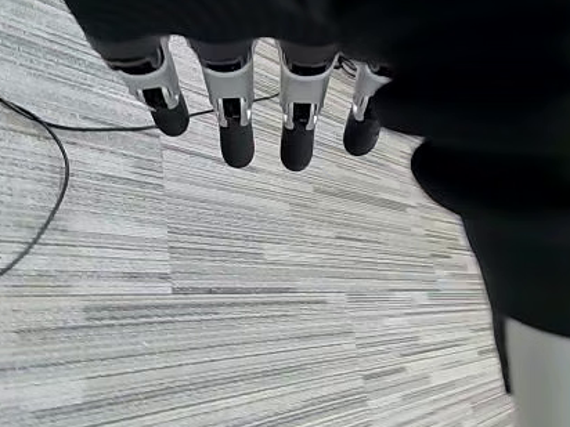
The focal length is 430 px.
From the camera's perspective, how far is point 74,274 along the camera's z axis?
620 mm

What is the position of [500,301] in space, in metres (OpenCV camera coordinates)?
(0.035, 0.015, 0.072)

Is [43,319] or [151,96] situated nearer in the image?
[151,96]

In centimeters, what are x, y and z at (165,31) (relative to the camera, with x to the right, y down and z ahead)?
(-2.3, -3.5, 8.3)

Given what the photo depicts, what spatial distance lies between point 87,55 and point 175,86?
72.2 cm

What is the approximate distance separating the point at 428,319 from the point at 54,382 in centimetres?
101.5

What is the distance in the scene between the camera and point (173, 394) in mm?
667

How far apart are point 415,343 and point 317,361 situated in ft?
1.333

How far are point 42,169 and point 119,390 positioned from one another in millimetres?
338

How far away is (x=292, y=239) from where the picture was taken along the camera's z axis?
962mm

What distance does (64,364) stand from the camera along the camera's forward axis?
0.575 metres

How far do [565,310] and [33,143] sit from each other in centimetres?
72.5

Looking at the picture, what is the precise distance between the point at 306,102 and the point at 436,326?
4.211ft

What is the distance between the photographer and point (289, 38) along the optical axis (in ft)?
0.280

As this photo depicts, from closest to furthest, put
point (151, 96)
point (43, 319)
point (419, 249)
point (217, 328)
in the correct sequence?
point (151, 96) < point (43, 319) < point (217, 328) < point (419, 249)

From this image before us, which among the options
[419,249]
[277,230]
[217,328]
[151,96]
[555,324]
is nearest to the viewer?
[555,324]

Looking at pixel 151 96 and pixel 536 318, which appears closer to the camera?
pixel 536 318

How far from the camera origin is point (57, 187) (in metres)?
0.648

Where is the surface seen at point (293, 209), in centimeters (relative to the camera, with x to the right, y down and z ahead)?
(2.0, -0.9, 99.8)

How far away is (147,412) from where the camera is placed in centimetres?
63.1

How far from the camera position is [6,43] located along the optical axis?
0.671 m

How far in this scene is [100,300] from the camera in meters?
0.634

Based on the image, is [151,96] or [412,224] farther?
[412,224]
